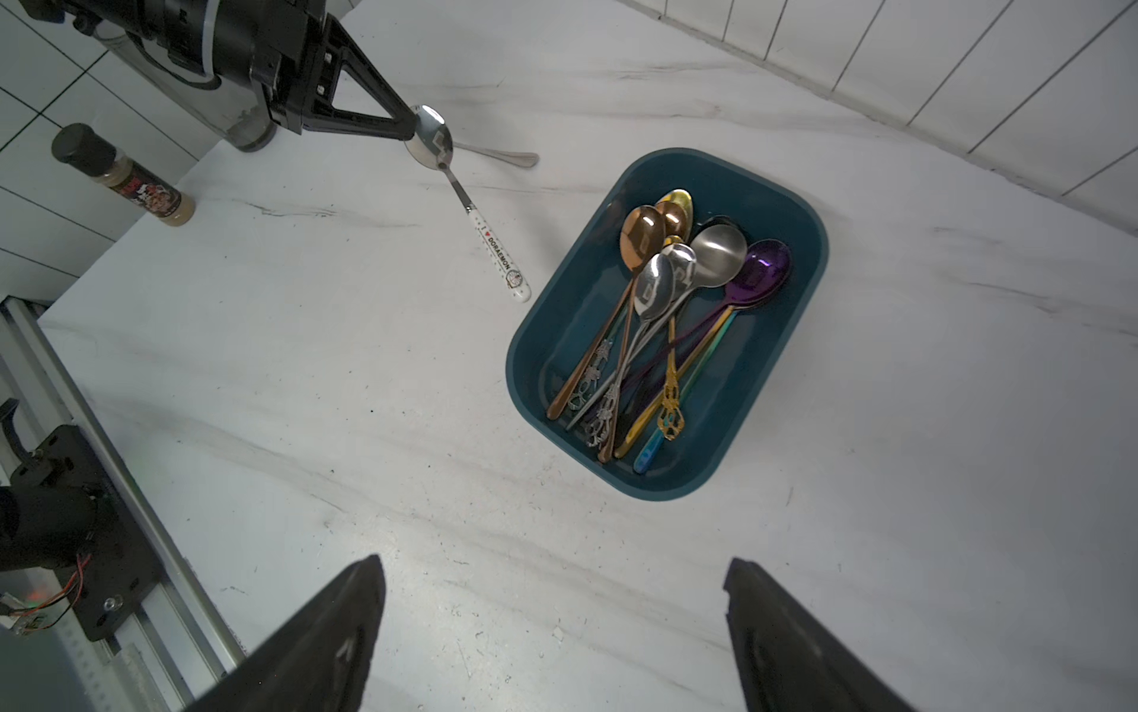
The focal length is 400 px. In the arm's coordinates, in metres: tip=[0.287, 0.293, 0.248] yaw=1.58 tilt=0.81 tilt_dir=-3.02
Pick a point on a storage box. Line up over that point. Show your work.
Storage box: at (521, 364)
Spot straight below the gripper: (590, 529)
Gap right in the image ≈ -0.048 m
Gap up in the image ≈ 0.113 m
Image right, in the arm's axes = (cos(yaw), sin(yaw)) = (cos(1.58), sin(1.58)) = (-0.009, 1.000)
Image up, in the arm's axes = (-sin(yaw), cos(yaw)) = (-1.000, -0.009)
Move = gap right × image right + gap up × image up = -0.048 × (-0.009, 1.000) + 0.113 × (-1.000, -0.009) = (-0.113, -0.049) m
New position = tip + move = (0.287, 0.293) + (-0.113, -0.049) = (0.174, 0.244) m
Length of the move = √((-0.113)² + (-0.049)²) = 0.123 m
Lined up to begin with (within 0.02 m)? 0.123 ≥ 0.02, so no
